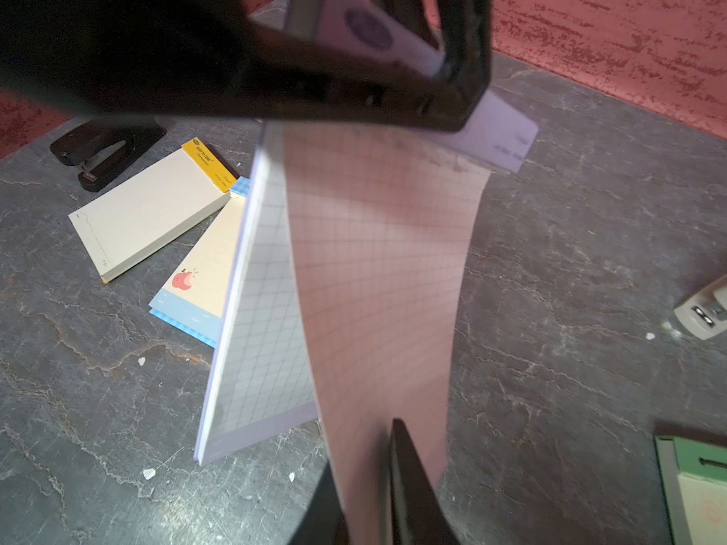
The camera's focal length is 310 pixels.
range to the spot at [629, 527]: 19.9 centimetres
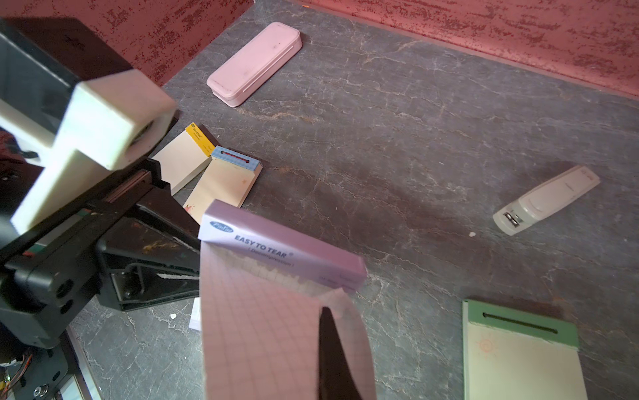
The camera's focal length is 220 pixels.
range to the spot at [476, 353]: 22.1 centimetres
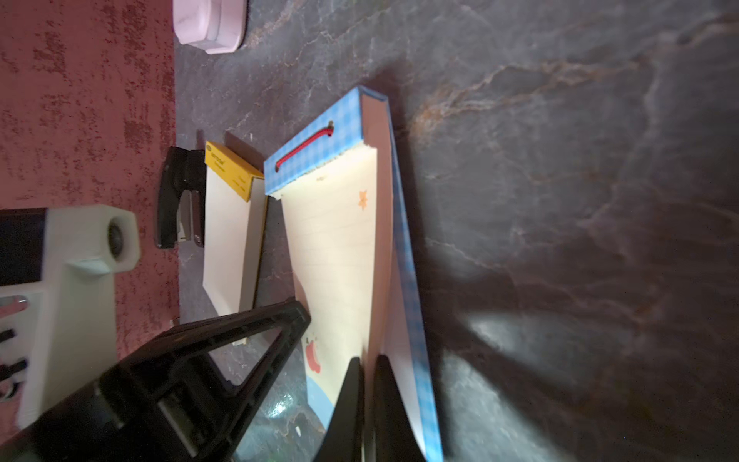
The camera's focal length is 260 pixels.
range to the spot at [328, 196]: 12.4 centimetres
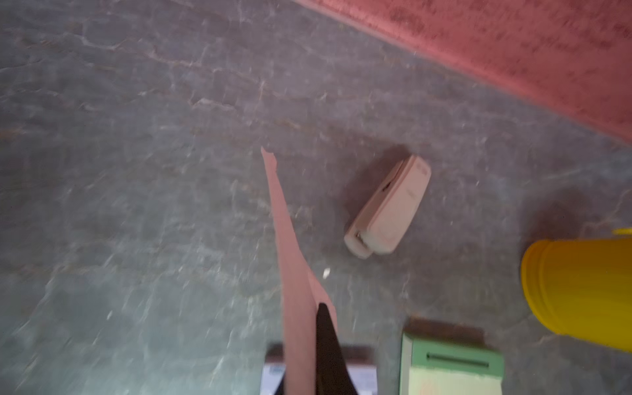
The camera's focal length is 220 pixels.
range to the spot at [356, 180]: 23.4 centimetres
